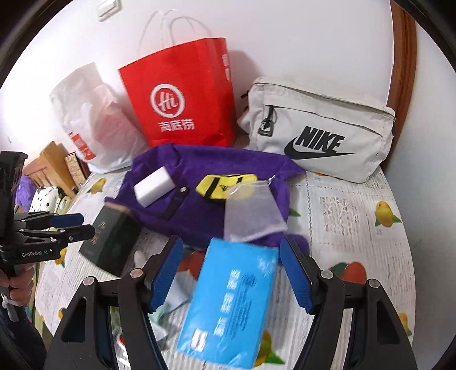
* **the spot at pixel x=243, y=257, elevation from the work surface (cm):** 5.8
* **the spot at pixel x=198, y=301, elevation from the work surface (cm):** 5.4
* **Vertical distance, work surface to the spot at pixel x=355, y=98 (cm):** 16.3
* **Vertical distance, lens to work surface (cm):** 25.7
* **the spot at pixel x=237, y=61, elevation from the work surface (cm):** 20.2
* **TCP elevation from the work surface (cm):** 13.5
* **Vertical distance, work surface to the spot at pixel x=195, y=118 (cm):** 10.4
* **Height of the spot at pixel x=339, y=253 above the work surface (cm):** 0.0
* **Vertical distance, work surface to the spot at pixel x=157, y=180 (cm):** 4.0
